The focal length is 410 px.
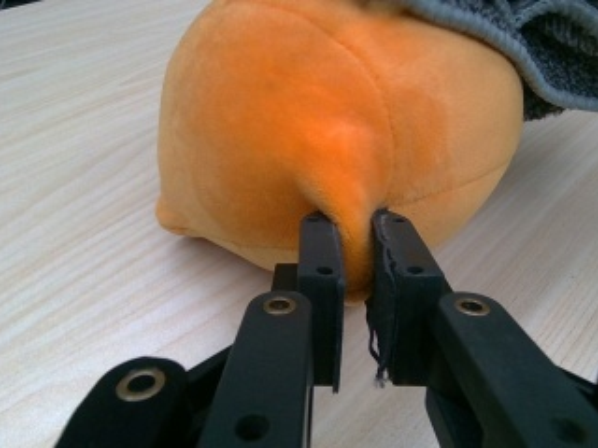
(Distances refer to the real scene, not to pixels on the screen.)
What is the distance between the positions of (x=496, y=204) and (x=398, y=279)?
14.9cm

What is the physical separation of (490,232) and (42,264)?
0.20 metres

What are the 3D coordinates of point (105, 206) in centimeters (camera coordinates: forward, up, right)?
(19.9, 0.9, -9.3)

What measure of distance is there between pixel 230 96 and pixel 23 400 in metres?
0.13

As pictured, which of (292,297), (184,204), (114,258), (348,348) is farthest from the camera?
(114,258)

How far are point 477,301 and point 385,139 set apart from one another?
0.04 m

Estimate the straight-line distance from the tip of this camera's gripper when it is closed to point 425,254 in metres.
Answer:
0.04

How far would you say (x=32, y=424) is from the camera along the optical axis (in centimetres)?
13.6

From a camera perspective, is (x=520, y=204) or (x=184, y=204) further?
(x=520, y=204)

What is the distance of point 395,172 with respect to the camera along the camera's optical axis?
0.323 feet

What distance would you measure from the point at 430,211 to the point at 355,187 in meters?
0.03

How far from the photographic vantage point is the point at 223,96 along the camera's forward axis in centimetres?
9.9

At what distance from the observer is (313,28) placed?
9.3cm

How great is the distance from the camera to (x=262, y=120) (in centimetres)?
9.6

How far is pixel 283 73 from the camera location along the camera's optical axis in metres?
0.10

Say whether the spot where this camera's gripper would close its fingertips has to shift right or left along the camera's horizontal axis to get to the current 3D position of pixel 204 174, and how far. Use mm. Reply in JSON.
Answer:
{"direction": "left", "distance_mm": 39}

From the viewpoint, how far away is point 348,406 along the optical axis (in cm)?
13.7

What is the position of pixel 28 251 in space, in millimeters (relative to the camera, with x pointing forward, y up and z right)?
(182, -12, -118)

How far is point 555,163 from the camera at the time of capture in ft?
0.71

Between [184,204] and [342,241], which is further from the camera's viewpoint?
[184,204]

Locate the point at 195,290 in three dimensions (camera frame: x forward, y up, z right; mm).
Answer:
(168, -27, -42)

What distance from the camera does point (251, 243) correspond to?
0.381 ft

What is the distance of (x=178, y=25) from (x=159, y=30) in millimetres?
16

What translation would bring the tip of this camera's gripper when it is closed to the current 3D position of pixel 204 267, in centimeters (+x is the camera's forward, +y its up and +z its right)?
(6.2, -1.1, -5.5)

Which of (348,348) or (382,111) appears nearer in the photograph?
(382,111)

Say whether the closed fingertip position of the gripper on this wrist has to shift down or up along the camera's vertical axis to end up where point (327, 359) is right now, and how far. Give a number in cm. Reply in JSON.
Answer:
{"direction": "down", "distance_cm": 1.9}

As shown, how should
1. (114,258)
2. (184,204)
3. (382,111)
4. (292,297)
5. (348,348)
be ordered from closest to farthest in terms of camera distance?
(292,297)
(382,111)
(184,204)
(348,348)
(114,258)
